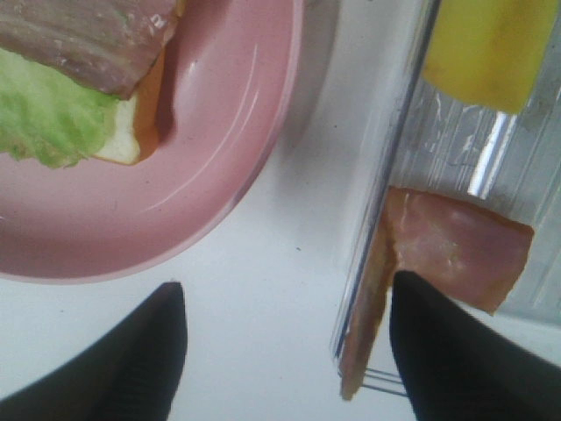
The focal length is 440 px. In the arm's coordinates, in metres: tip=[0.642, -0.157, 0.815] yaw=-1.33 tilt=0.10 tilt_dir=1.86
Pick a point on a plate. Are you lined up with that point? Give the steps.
Plate: pixel (92, 221)
Spot straight below the gripper: (293, 217)
Offset right in the picture ≈ -0.083 m
Offset up in the picture ≈ -0.004 m
Picture right, in the arm's axes = (cos(yaw), sin(yaw)) = (cos(-1.33), sin(-1.33)) = (0.238, -0.971)
Picture up, in the arm's axes = (-sin(yaw), cos(yaw)) = (0.971, 0.238)
Move = offset right × picture right + offset up × picture up = -0.083 × (0.238, -0.971) + (-0.004) × (0.971, 0.238) = (-0.024, 0.080) m
New position = tip + move = (0.642, -0.157) + (-0.024, 0.080) = (0.618, -0.077) m
Distance to move = √((-0.024)² + 0.080²) = 0.084 m
Lined up (within 0.02 m)? 0.084 ≥ 0.02, so no
